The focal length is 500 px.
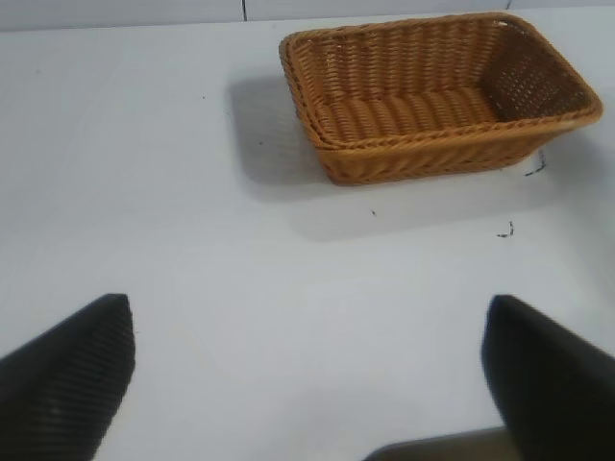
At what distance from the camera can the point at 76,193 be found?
443mm

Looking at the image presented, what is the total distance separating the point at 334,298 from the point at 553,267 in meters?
0.19

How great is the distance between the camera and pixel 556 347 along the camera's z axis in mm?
94

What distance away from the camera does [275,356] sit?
1.177ft

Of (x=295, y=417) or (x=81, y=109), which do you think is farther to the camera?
(x=81, y=109)

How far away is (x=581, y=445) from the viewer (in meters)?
0.09

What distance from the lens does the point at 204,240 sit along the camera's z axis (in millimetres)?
419

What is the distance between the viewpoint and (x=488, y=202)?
461 mm

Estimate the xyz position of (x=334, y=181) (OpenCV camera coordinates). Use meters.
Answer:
(0.020, -0.033, 0.462)

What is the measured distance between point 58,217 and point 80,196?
27 mm

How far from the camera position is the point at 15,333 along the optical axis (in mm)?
361

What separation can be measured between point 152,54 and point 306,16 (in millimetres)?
201

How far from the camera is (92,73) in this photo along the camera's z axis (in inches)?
21.64

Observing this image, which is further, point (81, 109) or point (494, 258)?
point (81, 109)

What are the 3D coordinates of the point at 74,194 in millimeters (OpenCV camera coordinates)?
(-211, -21, 442)

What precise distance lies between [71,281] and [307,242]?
0.617ft

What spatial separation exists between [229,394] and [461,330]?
0.584ft

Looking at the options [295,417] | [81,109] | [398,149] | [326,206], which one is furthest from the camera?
[81,109]

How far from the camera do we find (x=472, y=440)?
329mm

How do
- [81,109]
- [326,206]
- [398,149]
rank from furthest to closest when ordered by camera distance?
[81,109] > [326,206] > [398,149]

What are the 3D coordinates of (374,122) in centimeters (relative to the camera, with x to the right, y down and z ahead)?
(6.2, -9.8, 50.8)

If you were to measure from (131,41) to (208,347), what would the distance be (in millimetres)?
403

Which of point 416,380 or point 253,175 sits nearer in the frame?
point 416,380
